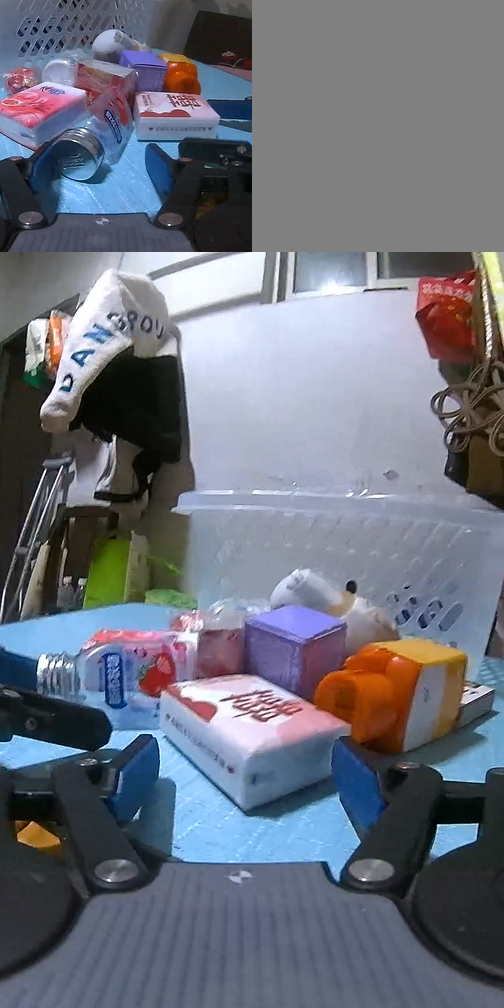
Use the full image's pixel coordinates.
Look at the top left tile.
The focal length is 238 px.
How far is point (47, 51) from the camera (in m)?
0.287
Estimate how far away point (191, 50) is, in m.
1.336
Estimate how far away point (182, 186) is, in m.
0.079
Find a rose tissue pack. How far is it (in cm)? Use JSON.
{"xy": [40, 113], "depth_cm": 17.4}
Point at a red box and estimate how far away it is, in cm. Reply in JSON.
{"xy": [103, 78], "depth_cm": 21.1}
